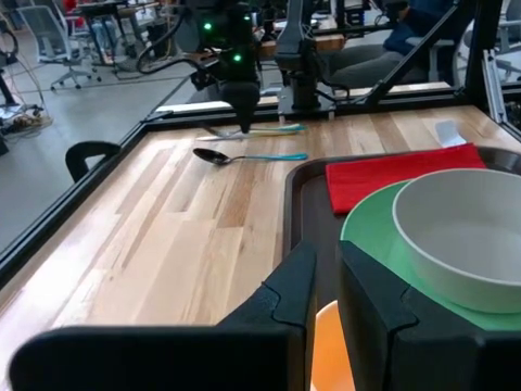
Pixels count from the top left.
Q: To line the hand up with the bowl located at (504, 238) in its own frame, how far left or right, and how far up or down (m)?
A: It's 0.213m to the right and 0.114m down in the gripper's frame.
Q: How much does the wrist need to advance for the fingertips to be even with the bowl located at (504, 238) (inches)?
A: Close to 9.6in.
